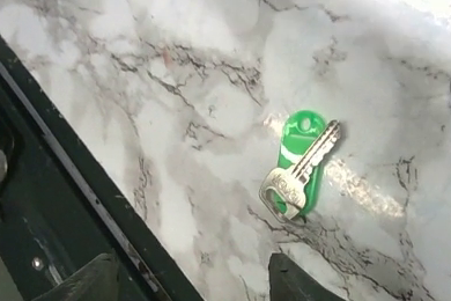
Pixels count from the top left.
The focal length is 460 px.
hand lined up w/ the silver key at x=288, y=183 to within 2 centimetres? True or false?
false
